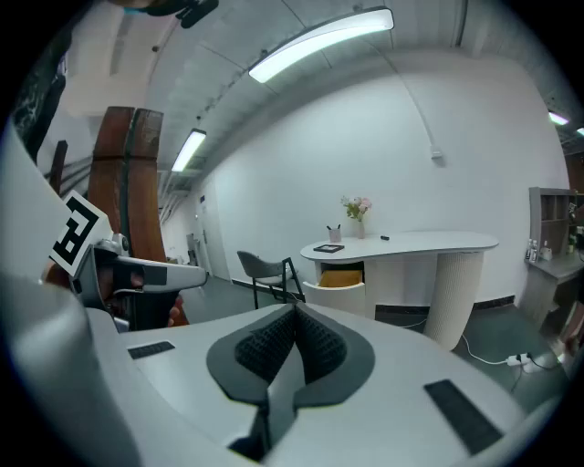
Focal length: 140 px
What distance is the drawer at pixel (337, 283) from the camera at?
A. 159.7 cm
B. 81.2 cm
B.
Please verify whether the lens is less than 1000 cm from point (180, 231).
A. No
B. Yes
B.
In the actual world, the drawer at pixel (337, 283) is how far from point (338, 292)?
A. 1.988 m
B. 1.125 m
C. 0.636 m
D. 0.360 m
D.
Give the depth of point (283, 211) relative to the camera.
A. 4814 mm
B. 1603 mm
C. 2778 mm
B.
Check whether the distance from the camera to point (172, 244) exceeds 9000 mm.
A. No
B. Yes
A.
